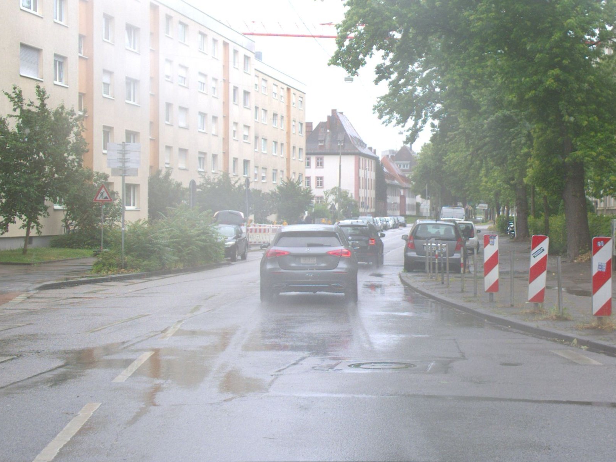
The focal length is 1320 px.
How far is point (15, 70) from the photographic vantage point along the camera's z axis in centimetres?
5337

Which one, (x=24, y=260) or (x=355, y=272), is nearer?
(x=355, y=272)

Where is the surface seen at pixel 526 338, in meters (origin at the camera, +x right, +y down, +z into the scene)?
(3.28, 1.61, 19.78)

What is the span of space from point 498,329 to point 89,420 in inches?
438

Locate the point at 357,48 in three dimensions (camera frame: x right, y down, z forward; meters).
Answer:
(1.66, -6.11, 44.33)

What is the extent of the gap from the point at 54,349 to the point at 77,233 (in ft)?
139

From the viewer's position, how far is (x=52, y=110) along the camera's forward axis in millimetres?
57436

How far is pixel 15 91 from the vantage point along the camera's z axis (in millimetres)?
53390

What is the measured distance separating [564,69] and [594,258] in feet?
73.3

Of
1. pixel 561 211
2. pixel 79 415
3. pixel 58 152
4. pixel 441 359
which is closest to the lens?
pixel 79 415

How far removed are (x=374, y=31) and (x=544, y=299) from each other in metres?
25.6

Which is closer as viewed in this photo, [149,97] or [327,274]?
[327,274]

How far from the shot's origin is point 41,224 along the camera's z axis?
55992 millimetres

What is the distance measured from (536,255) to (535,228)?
1.32 ft

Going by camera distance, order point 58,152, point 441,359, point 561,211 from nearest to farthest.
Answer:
point 561,211 < point 441,359 < point 58,152

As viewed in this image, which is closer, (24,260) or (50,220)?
(24,260)

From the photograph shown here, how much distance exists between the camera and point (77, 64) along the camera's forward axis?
6039 centimetres

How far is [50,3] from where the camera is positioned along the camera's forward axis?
57397 mm

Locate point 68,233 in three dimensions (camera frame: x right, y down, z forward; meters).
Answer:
(-10.41, 0.13, 57.59)

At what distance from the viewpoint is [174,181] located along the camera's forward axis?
251ft

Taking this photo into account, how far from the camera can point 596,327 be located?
16.7 metres

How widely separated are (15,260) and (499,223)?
94.3 ft

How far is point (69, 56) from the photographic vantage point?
196 feet
